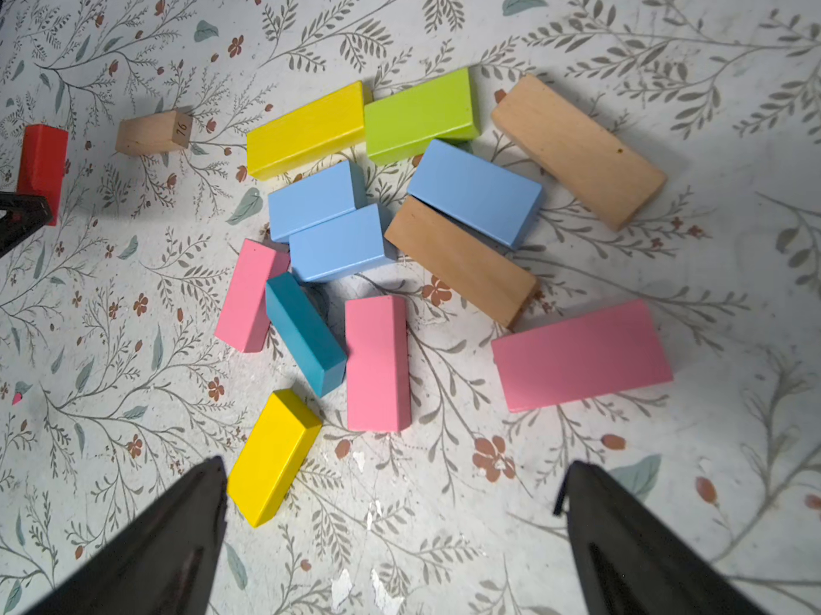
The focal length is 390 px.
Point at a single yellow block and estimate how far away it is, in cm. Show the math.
Pixel: (274, 454)
Edge pixels: (245, 444), (298, 472)
Apparent size = sqrt((298 - 245)^2 + (472 - 444)^2) = 60 px
True size: about 3.3 cm
Distance = focal length * true size / apparent size = 390 * 3.3 / 60 = 21.4 cm
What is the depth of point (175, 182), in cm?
31.0
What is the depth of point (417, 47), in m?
0.229
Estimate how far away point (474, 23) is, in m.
0.215
